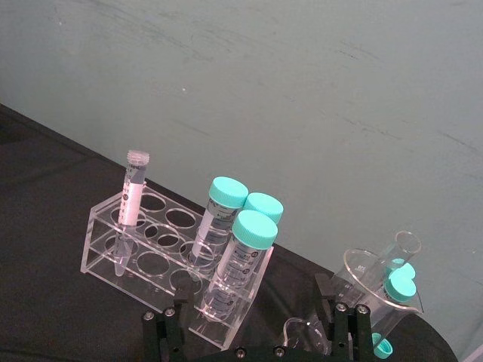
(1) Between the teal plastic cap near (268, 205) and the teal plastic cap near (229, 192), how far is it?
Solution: Estimated: 3.6 centimetres.
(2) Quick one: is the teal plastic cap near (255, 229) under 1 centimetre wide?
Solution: no
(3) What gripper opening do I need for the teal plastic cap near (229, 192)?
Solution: Close to 3.1 centimetres.
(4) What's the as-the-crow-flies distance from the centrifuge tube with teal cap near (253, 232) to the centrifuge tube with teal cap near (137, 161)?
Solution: Approximately 11.6 centimetres.
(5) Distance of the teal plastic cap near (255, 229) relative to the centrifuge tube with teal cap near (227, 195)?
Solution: Approximately 4.3 centimetres.
